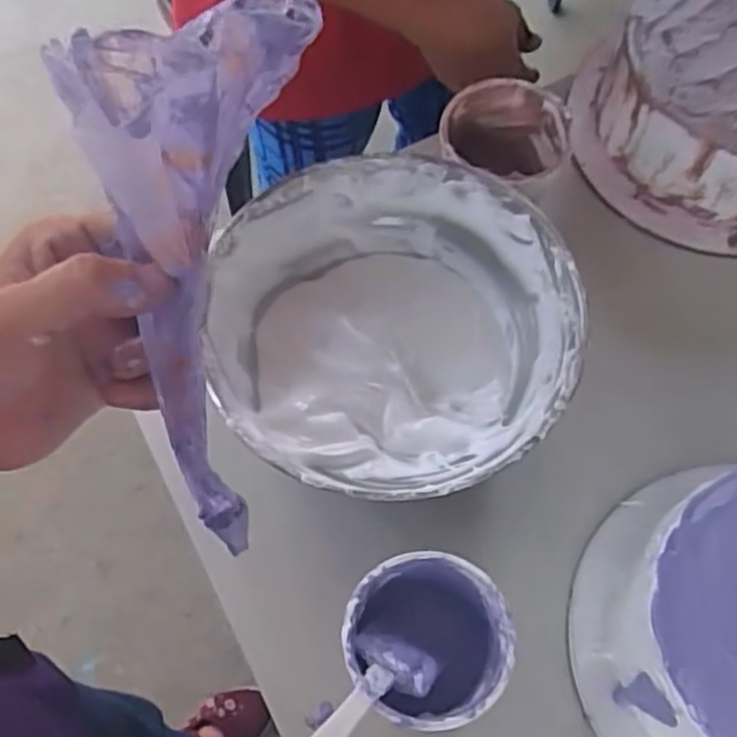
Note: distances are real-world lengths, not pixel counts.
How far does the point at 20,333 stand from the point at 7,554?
44.57 inches

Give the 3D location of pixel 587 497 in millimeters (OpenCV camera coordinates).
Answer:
(165, 99, 570)

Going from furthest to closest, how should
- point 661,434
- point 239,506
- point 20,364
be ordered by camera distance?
point 661,434, point 239,506, point 20,364

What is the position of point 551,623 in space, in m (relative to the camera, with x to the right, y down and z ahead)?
(0.132, 0.186, 0.536)

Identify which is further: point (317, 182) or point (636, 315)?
point (636, 315)

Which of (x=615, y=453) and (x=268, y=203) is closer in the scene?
(x=268, y=203)

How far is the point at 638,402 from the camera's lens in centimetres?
57.2

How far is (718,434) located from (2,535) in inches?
43.25

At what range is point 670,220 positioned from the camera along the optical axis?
0.61m

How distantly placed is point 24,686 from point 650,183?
0.57 meters

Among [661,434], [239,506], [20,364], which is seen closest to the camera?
[20,364]

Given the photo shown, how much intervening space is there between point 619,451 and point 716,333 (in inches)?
4.37

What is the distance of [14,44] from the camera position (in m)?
1.62

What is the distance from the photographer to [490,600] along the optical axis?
421mm

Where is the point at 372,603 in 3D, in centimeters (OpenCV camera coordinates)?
(0.2, 14.3, 44.2)

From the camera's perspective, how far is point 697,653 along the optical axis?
0.40 meters

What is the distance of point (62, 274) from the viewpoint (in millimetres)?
223

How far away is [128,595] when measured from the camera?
115.7cm

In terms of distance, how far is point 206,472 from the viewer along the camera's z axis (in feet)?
0.94

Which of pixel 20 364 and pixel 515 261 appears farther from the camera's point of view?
pixel 515 261

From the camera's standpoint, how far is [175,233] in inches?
8.62

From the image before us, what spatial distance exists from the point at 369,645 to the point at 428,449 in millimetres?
146

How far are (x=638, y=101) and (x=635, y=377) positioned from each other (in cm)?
19.9
